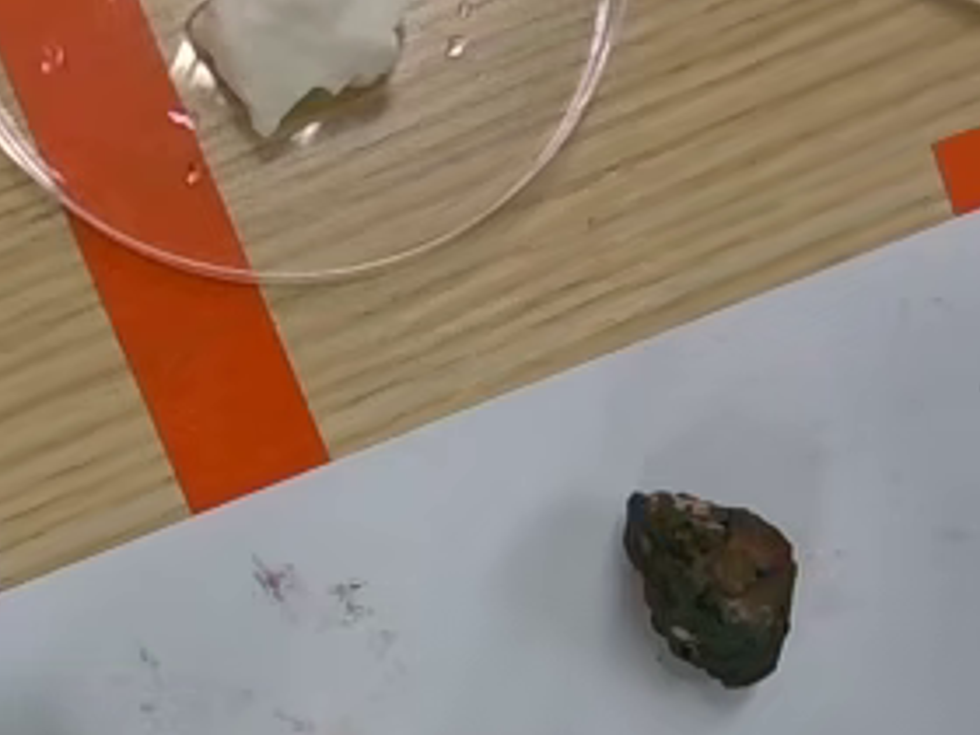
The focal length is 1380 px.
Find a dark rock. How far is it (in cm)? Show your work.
Pixel: (719, 572)
Endpoints: (694, 664), (717, 505)
Apparent span = √((717 − 694)² + (664 − 505)²) = 161 px
Physical span ≈ 2.1 cm
Distance = focal length × physical span / apparent span = 1380 × 2.1 / 161 = 18.0 cm
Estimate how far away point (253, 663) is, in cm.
18.3
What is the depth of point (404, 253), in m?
0.185
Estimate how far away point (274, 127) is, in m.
0.178
